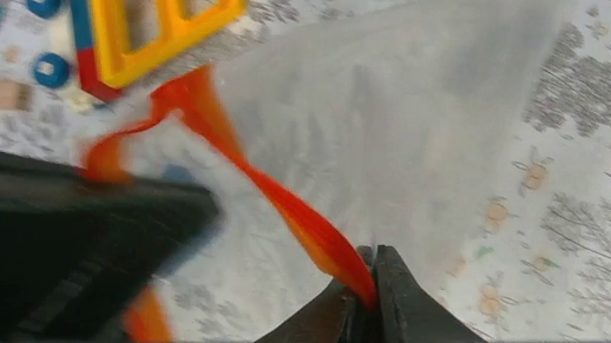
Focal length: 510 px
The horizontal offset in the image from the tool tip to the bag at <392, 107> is 0.011 m right.
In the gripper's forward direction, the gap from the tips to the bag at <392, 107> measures 0.199 m.
